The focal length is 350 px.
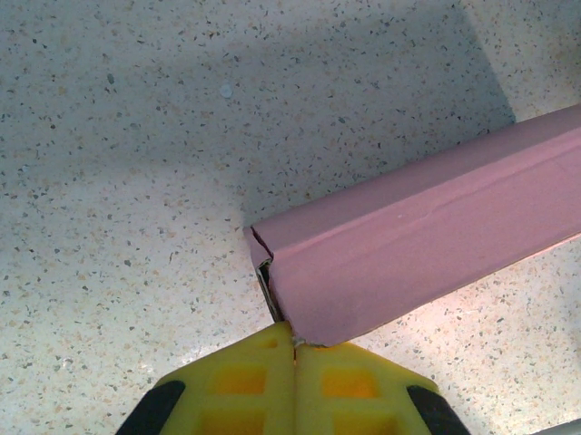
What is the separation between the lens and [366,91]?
222mm

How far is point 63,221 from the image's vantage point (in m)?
0.20

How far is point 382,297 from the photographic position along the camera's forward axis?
0.09 m

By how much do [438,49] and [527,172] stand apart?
16.2 cm

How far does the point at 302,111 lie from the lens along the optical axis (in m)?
0.22

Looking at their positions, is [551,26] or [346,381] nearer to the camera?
[346,381]

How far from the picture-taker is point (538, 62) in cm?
24.1

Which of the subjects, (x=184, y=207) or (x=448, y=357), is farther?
(x=448, y=357)

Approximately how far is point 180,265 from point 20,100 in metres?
0.12

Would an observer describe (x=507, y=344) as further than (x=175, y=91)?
Yes

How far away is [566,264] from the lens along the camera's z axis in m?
0.26

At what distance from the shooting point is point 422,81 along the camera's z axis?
228mm

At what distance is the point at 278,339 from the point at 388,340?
0.603ft

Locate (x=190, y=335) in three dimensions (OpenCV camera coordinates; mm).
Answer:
(-62, 73, 217)

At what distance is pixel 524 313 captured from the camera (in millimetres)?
258

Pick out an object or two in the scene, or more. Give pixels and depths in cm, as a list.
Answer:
- box [427,245]: 9.3 cm

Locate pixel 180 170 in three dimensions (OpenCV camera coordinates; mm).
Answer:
(-65, -27, 207)

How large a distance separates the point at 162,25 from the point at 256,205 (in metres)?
0.12
